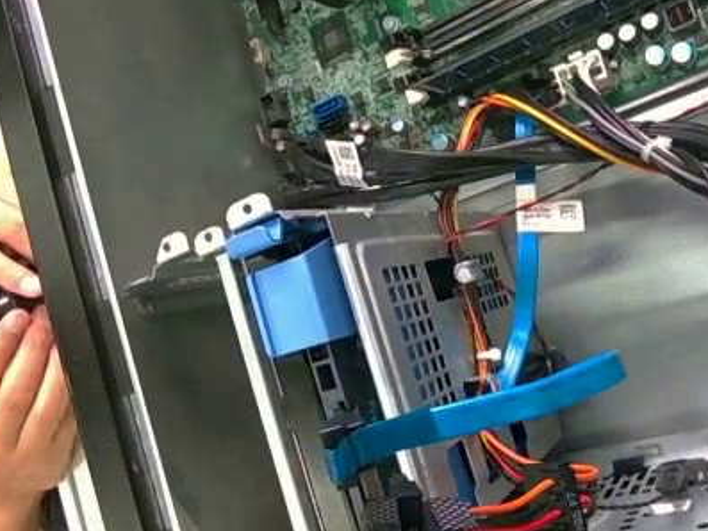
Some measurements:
Estimate the distance from the camera to the red-orange-yellow power plug located at (526, 498). approximately 184 millimeters
Seen from the camera, which is farther off, pixel (603, 255) or pixel (132, 421)? pixel (603, 255)
How far into the scene is pixel (614, 275), counting from the camera? approximately 313 millimeters
depth check: pixel (22, 175) beyond pixel (225, 195)? nope
